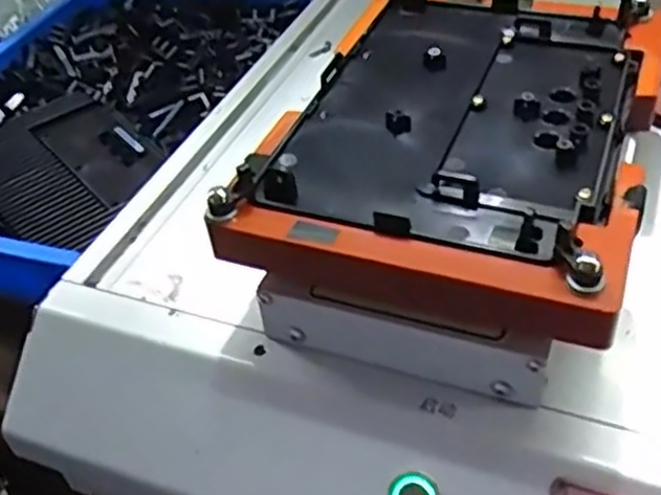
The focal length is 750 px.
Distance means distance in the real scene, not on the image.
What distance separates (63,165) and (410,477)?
0.57 meters

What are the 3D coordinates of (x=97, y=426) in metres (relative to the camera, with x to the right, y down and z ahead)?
(-0.104, 0.080, 0.342)

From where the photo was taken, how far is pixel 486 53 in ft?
1.21

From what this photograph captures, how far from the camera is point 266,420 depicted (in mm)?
321

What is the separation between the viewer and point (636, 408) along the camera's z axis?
0.29m

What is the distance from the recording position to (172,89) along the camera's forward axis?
2.367ft

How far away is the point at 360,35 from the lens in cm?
39.8

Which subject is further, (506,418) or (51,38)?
(51,38)

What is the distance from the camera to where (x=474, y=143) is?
1.055 ft

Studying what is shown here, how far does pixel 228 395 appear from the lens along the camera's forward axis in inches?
12.88

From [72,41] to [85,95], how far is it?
4.02 inches

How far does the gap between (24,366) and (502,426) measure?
219 mm

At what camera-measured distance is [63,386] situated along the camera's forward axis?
349mm

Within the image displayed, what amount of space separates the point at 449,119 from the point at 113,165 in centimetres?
42.5

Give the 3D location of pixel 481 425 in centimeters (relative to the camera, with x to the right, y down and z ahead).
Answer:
(5.9, 7.0, 29.4)

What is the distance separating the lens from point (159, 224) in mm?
396

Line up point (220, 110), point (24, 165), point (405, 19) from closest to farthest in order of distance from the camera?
point (405, 19), point (220, 110), point (24, 165)

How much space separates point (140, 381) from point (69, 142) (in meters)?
0.46

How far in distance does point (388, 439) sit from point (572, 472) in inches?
2.80

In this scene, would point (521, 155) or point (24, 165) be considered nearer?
point (521, 155)

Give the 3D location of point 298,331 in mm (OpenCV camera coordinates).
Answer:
(-14, 36, 323)

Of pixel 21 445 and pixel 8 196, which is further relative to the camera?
pixel 8 196

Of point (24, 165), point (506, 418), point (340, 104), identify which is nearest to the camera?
point (506, 418)
